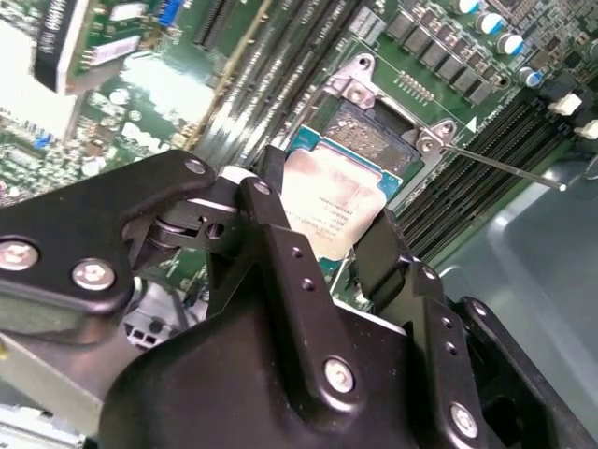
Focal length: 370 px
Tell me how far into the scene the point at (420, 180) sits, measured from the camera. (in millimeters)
208 mm

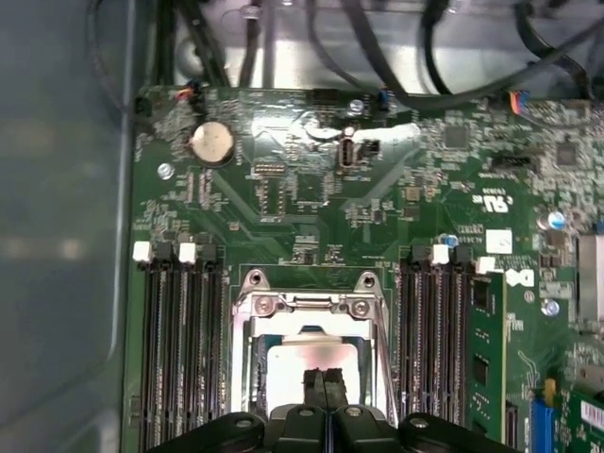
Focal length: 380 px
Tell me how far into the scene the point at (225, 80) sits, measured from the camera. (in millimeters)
200 mm

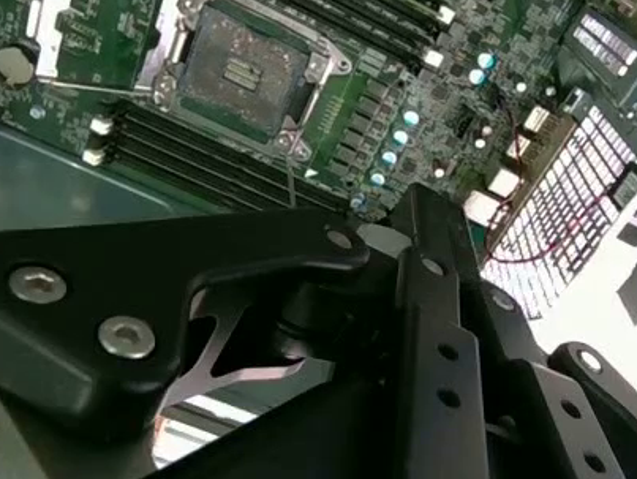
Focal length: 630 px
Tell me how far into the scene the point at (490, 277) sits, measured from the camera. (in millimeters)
322 mm

